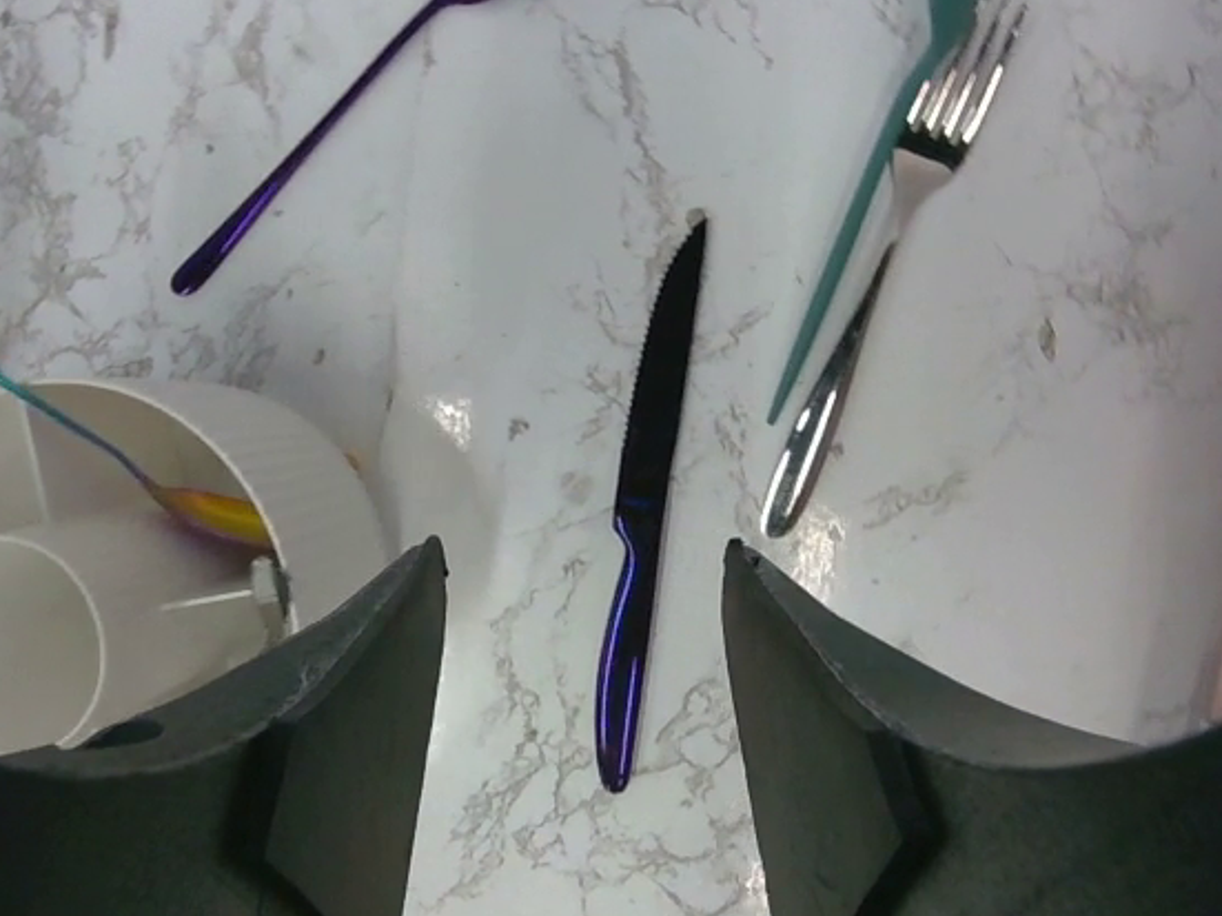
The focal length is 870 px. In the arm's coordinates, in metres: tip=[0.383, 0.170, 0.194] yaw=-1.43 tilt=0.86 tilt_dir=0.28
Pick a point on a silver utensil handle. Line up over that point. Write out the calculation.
Silver utensil handle: pixel (815, 426)
Spot straight below the gripper: (661, 493)
Offset right in the image ~ 0.055 m
Offset up in the image ~ 0.025 m
Image right, in the arm's axes = (cos(yaw), sin(yaw)) = (cos(-1.43), sin(-1.43)) = (0.140, -0.990)
Image up, in the arm's axes = (-sin(yaw), cos(yaw)) = (0.990, 0.140)
Move = offset right * image right + offset up * image up = 0.055 * (0.140, -0.990) + 0.025 * (0.990, 0.140) = (0.032, -0.051) m
Target = tip + move = (0.383, 0.170) + (0.032, -0.051) = (0.415, 0.119) m
Distance to move = sqrt(0.032**2 + (-0.051)**2) = 0.060 m
Lined up before moving (within 0.02 m)? 0.060 >= 0.02, so no
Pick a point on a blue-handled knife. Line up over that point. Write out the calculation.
Blue-handled knife: pixel (653, 422)
Spot straight below the gripper: (661, 493)
Offset right in the image ~ -0.003 m
Offset up in the image ~ 0.027 m
Image right, in the arm's axes = (cos(yaw), sin(yaw)) = (cos(-1.43), sin(-1.43)) = (0.140, -0.990)
Image up, in the arm's axes = (-sin(yaw), cos(yaw)) = (0.990, 0.140)
Move = offset right * image right + offset up * image up = -0.003 * (0.140, -0.990) + 0.027 * (0.990, 0.140) = (0.026, 0.007) m
Target = tip + move = (0.383, 0.170) + (0.026, 0.007) = (0.409, 0.177) m
Distance to move = sqrt(0.026**2 + 0.007**2) = 0.027 m
Lined up before moving (within 0.02 m)? 0.027 >= 0.02, so no
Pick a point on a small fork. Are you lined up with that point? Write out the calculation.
Small fork: pixel (954, 100)
Spot straight below the gripper: (661, 493)
Offset right in the image ~ 0.103 m
Offset up in the image ~ 0.138 m
Image right, in the arm's axes = (cos(yaw), sin(yaw)) = (cos(-1.43), sin(-1.43)) = (0.140, -0.990)
Image up, in the arm's axes = (-sin(yaw), cos(yaw)) = (0.990, 0.140)
Move = offset right * image right + offset up * image up = 0.103 * (0.140, -0.990) + 0.138 * (0.990, 0.140) = (0.151, -0.083) m
Target = tip + move = (0.383, 0.170) + (0.151, -0.083) = (0.534, 0.087) m
Distance to move = sqrt(0.151**2 + (-0.083)**2) = 0.172 m
Lined up (within 0.02 m)? 0.172 >= 0.02, so no
